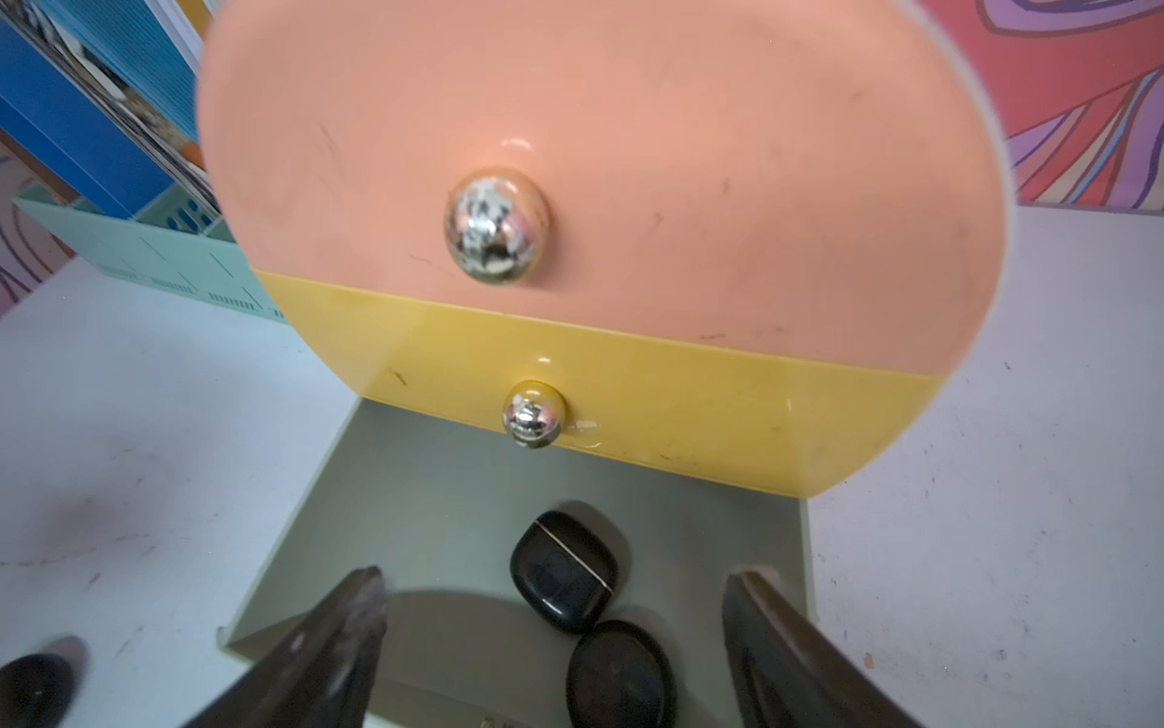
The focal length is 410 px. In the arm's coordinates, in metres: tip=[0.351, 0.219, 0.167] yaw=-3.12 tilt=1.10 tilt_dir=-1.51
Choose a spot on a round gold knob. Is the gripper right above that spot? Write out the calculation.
Round gold knob: pixel (495, 213)
Spot straight below the gripper: (583, 642)
Error right in the image ≈ -0.011 m
Error up in the image ≈ 0.057 m
Image right, in the arm's axes = (cos(yaw), sin(yaw)) = (cos(-3.12), sin(-3.12)) = (-1.000, -0.022)
Image up, in the arm's axes = (-sin(yaw), cos(yaw)) = (0.022, -1.000)
Move = error right · image right + error up · image up = -0.011 · (-1.000, -0.022) + 0.057 · (0.022, -1.000) = (0.012, -0.057) m
Goal = tip + move = (0.351, 0.219) + (0.012, -0.057) = (0.363, 0.162) m
Distance to move = √(0.012² + (-0.057)²) = 0.058 m
Lined up (within 0.02 m)? 0.058 ≥ 0.02, so no
